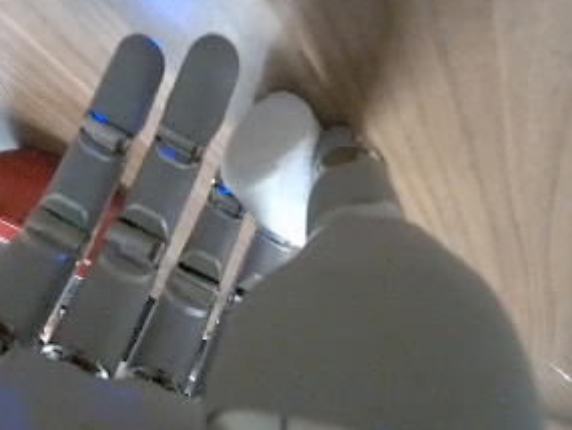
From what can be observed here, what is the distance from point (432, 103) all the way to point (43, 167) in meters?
0.234

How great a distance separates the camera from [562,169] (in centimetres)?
13.5

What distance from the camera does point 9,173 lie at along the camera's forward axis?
0.254m

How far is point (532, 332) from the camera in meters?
0.254

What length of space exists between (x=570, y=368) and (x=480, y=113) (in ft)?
0.740

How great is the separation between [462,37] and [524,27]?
0.012 m

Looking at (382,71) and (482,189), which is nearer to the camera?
(382,71)

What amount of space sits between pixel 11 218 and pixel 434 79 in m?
0.224

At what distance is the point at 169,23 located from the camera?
135 mm

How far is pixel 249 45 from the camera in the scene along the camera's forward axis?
0.130 metres

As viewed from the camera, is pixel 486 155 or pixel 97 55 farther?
pixel 97 55

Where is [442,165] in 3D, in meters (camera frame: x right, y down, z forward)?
(0.049, -0.014, 0.152)

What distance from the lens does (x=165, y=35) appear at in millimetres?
141

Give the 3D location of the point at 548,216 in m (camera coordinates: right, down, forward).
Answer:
(0.083, 0.001, 0.156)

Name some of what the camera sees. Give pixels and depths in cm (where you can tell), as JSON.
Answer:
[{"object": "red bowl", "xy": [5, 193], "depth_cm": 24.3}, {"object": "bandage", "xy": [271, 145]}]

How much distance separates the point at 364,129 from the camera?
0.149 meters

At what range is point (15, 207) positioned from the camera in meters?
0.238

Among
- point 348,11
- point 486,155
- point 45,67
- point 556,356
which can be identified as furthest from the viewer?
point 556,356
